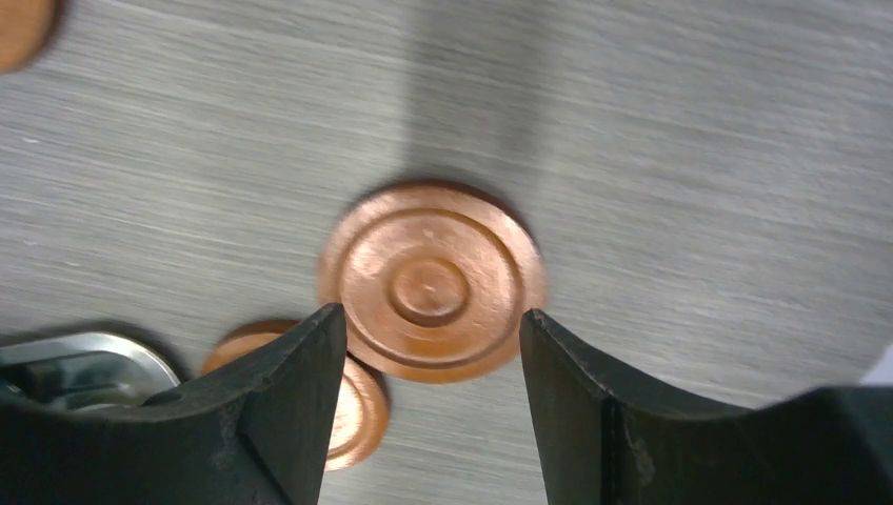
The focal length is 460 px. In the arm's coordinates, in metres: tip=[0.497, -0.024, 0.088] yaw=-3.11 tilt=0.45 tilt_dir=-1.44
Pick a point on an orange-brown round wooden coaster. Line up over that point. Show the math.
Orange-brown round wooden coaster: pixel (432, 273)
Spot straight below the gripper: (440, 238)
Error right in the picture ~ -0.004 m
Error up in the picture ~ -0.018 m
Picture right, in the arm's axes = (cos(yaw), sin(yaw)) = (cos(-3.11), sin(-3.11)) = (-1.000, -0.032)
Picture up, in the arm's axes = (-sin(yaw), cos(yaw)) = (0.032, -1.000)
Move = error right * picture right + error up * picture up = -0.004 * (-1.000, -0.032) + (-0.018) * (0.032, -1.000) = (0.003, 0.018) m
Target = tip + move = (0.497, -0.024) + (0.003, 0.018) = (0.500, -0.006) m
Distance to move = sqrt(0.003**2 + 0.018**2) = 0.018 m
Lined up already (within 0.02 m)? 0.018 < 0.02, so yes
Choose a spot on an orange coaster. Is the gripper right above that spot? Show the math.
Orange coaster: pixel (361, 410)
Spot straight below the gripper: (440, 238)
Error right in the picture ~ -0.044 m
Error up in the picture ~ -0.107 m
Picture right, in the arm's axes = (cos(yaw), sin(yaw)) = (cos(-3.11), sin(-3.11)) = (-1.000, -0.032)
Picture up, in the arm's axes = (-sin(yaw), cos(yaw)) = (0.032, -1.000)
Move = error right * picture right + error up * picture up = -0.044 * (-1.000, -0.032) + (-0.107) * (0.032, -1.000) = (0.041, 0.108) m
Target = tip + move = (0.497, -0.024) + (0.041, 0.108) = (0.538, 0.084) m
Distance to move = sqrt(0.041**2 + 0.108**2) = 0.116 m
Lined up (within 0.02 m)? 0.116 >= 0.02, so no
